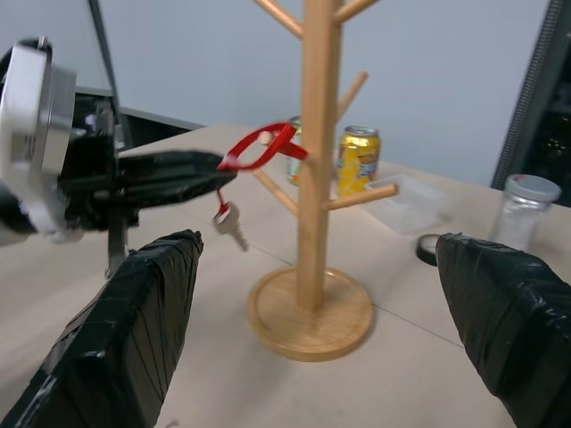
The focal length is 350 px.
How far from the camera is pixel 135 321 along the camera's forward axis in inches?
2.42

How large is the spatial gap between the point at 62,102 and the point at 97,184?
5.0 centimetres

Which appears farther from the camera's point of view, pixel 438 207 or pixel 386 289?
pixel 438 207

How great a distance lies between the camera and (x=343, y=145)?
20.86 inches

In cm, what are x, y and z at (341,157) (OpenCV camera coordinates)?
(9.3, -8.5, 53.1)

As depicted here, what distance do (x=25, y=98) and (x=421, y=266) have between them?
0.407m

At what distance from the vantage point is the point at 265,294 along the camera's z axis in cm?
36.1

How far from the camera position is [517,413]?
0.069 metres

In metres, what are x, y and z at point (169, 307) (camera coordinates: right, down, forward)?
(-0.024, 0.020, 0.077)

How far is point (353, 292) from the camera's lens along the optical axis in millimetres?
358

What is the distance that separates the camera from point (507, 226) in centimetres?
39.9

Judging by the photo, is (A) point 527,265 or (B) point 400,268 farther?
(B) point 400,268

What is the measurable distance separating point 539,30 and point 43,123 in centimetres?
80.6

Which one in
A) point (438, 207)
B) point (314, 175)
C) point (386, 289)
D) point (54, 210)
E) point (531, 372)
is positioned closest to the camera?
point (531, 372)

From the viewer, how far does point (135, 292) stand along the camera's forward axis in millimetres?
65

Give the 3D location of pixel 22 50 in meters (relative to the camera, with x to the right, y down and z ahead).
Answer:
(-0.109, -0.070, 0.149)

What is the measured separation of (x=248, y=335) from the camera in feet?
1.089

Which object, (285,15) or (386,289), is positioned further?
(386,289)

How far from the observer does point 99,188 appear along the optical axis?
0.646 ft

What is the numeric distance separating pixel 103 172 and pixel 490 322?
0.192 m

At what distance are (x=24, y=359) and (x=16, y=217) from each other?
7.29 inches

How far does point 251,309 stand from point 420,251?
0.741ft

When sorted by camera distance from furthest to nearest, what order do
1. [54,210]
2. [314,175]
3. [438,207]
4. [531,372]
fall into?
[438,207] > [314,175] > [54,210] > [531,372]
